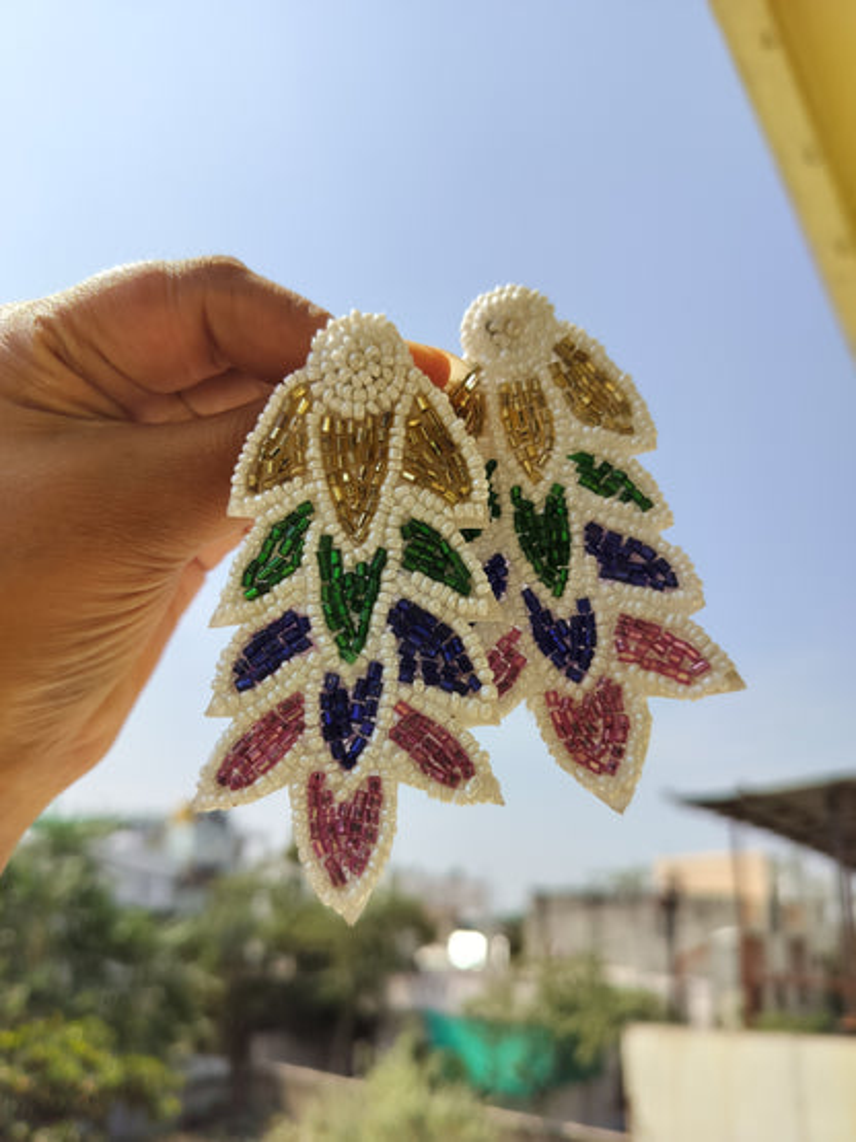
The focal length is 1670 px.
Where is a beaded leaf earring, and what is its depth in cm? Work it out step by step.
Location: (352, 610)
Edges: (340, 910), (369, 317)
Size in pixels = sqrt((369 - 340)^2 + (910 - 317)^2) = 594 px
Actual size: about 8.8 cm
Depth = focal length * actual size / size in pixels = 1670 * 8.8 / 594 = 24.7 cm
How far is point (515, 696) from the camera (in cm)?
25.3
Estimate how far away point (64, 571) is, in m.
0.253
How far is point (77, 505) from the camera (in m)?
0.253
